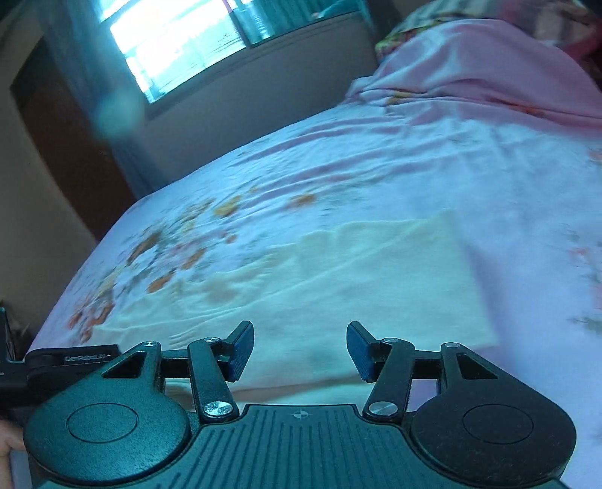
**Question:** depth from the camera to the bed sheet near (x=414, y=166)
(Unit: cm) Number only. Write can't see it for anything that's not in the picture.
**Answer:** 36.5

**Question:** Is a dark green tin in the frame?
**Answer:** no

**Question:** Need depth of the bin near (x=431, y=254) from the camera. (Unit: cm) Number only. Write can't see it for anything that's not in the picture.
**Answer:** can't see it

